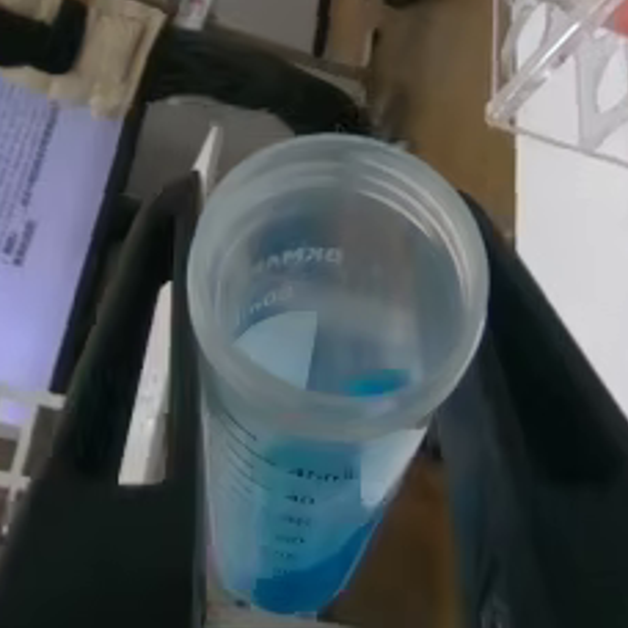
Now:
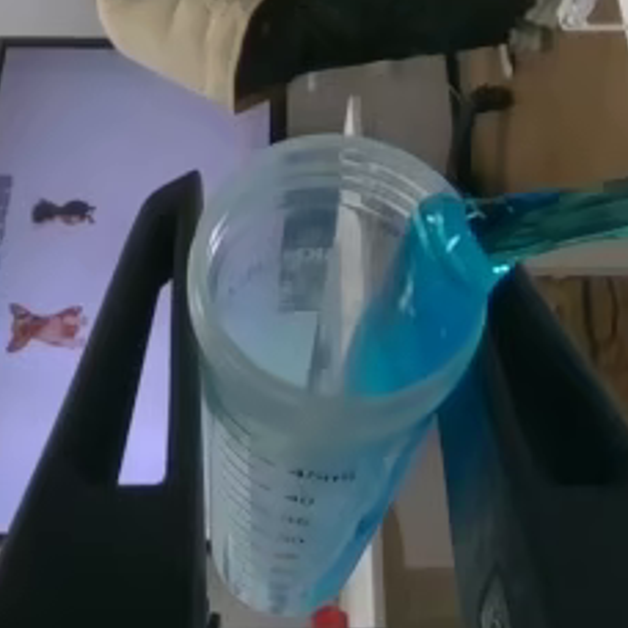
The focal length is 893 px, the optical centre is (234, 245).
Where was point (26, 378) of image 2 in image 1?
out of view
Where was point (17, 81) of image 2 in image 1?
out of view
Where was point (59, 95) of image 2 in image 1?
out of view
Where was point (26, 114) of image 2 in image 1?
out of view
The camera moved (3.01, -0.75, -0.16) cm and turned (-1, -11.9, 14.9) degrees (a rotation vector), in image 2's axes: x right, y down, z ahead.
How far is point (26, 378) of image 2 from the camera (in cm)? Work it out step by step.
Match in image 1: out of view, so can't triangulate
Depth by eye ≈ 291.7 cm
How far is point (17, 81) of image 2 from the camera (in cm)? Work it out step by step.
Match in image 1: out of view, so can't triangulate
Depth by eye ≈ 343.0 cm
